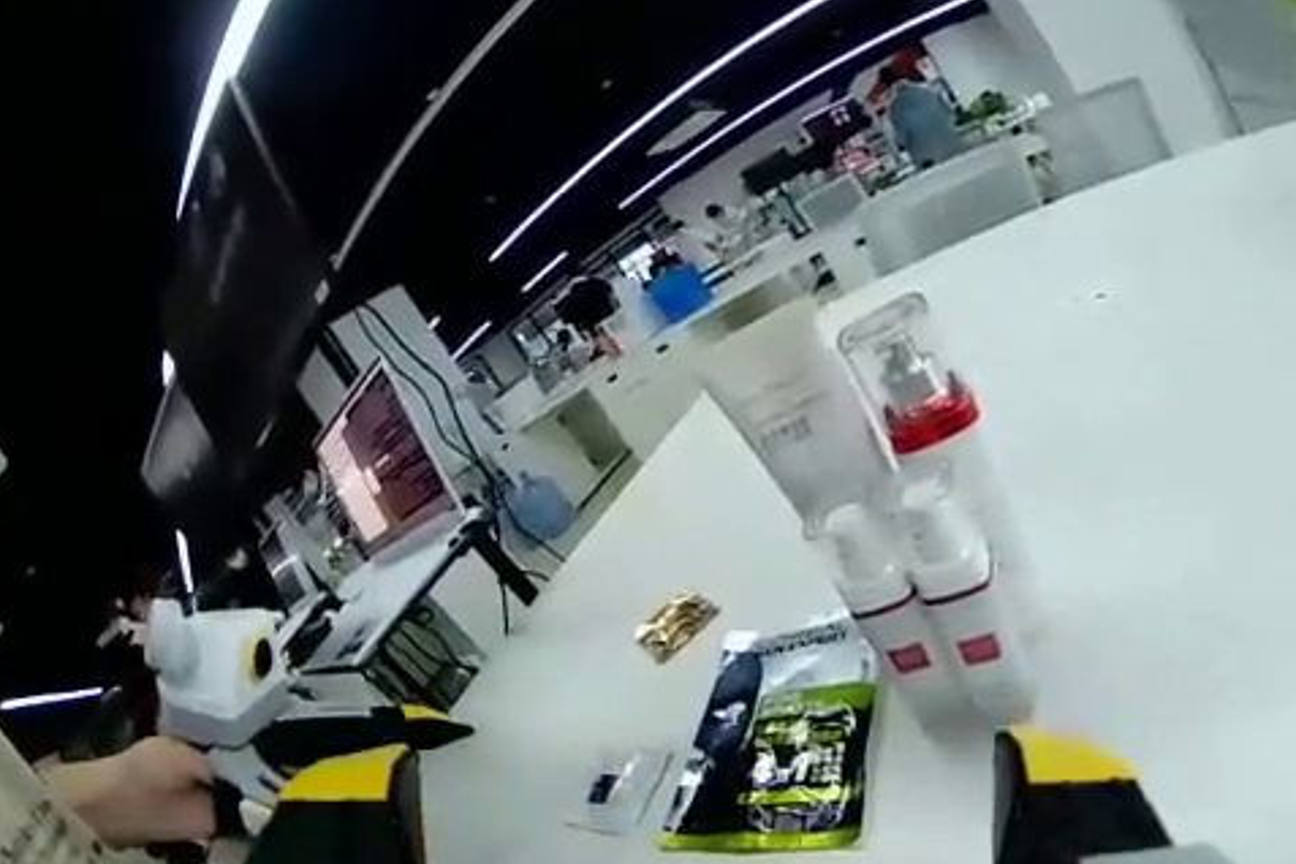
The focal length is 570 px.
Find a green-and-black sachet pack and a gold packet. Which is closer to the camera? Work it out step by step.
Green-and-black sachet pack: pixel (786, 737), depth ≈ 27.8 cm
Gold packet: pixel (677, 628), depth ≈ 44.4 cm
Compare the depths: 27.8 < 44.4
Closer: green-and-black sachet pack
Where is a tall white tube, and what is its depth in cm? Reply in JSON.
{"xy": [778, 403], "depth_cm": 22.6}
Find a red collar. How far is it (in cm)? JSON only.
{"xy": [914, 430], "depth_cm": 20.3}
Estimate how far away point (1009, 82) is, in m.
3.473
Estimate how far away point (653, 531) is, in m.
0.658
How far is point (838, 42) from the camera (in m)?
3.918
